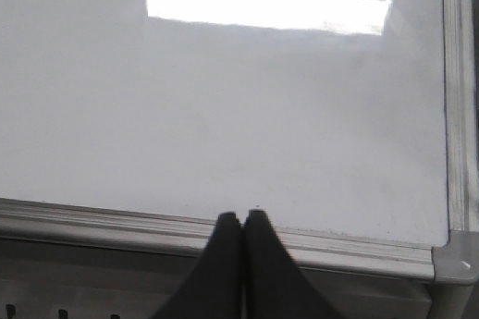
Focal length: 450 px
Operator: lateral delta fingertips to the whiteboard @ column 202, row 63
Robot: Left by 24 millimeters.
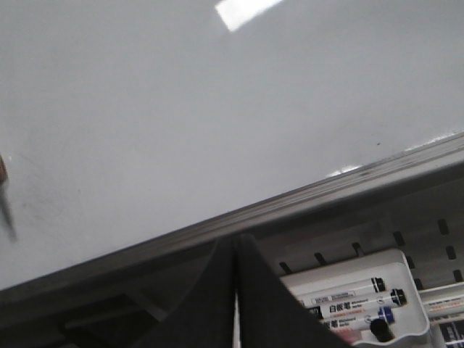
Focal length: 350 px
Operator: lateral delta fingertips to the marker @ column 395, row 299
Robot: Right by 154 millimeters.
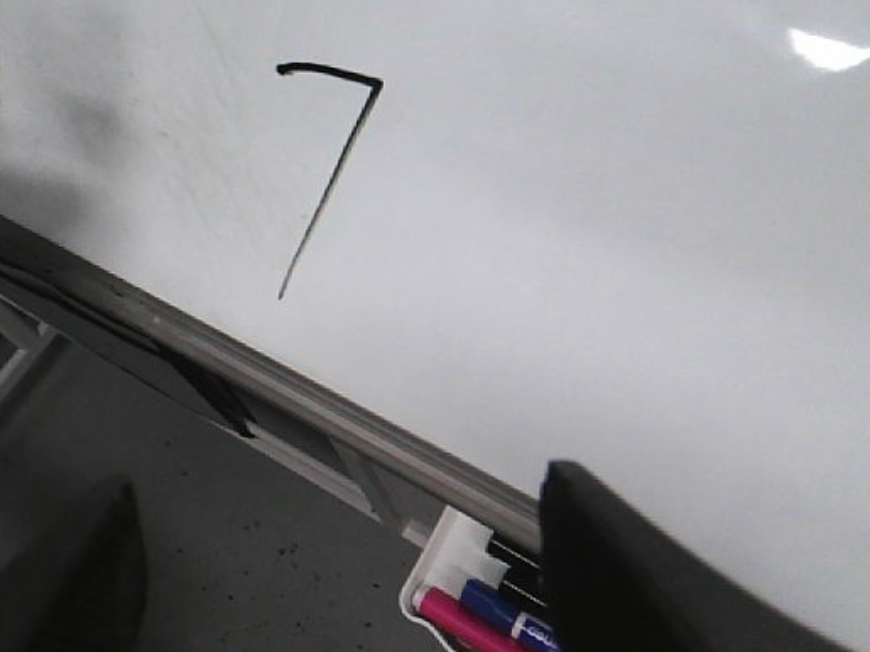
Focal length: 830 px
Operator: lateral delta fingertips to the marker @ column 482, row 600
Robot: Right by 80 millimeters.
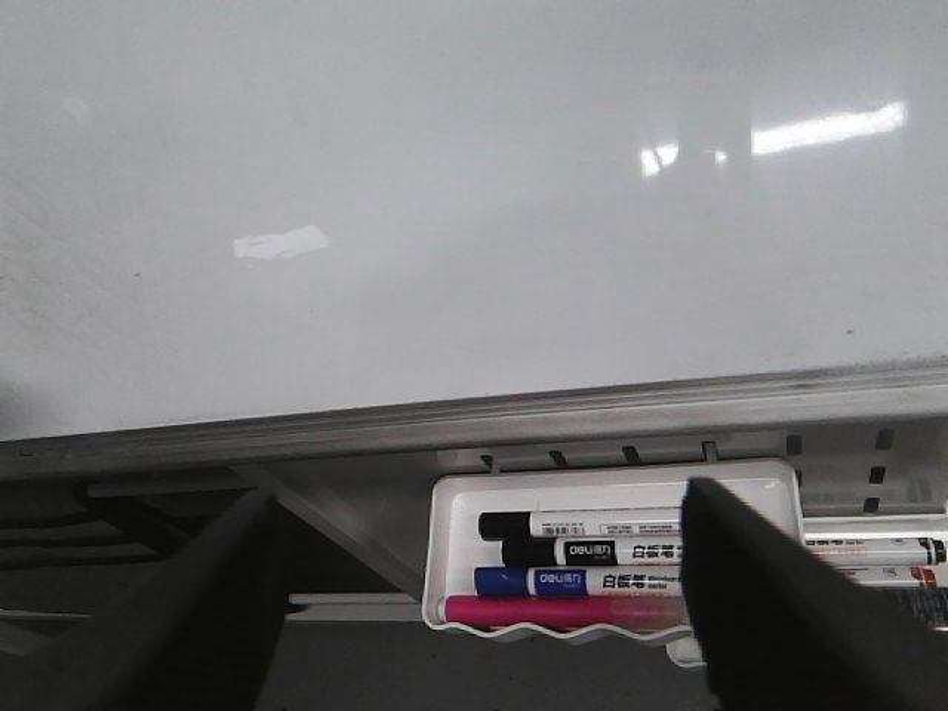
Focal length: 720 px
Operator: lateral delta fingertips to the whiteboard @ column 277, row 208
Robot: Left by 76 millimeters.
